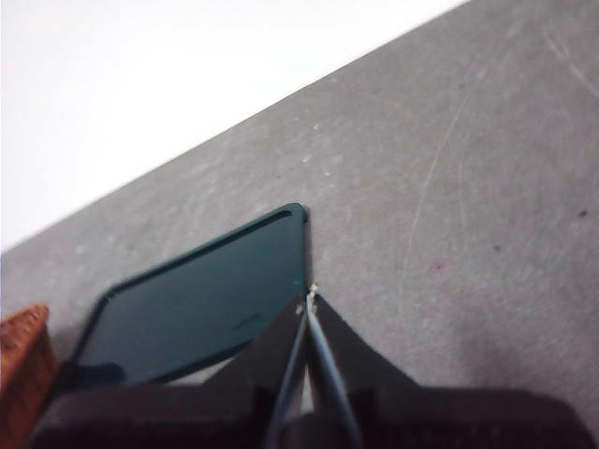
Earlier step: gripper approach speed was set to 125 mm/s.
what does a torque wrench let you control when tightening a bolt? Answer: The tightening torque
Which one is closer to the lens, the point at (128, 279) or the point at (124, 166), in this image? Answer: The point at (128, 279).
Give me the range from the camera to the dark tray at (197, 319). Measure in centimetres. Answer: Approximately 35.8 centimeters.
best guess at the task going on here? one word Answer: Pick-and-place
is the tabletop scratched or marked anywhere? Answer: Yes, the tabletop has visible scratches and marks.
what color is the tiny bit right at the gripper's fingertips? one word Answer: Beige
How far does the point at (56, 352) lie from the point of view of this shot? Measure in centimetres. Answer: Approximately 45.4 centimeters.
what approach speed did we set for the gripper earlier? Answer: 125 mm/s
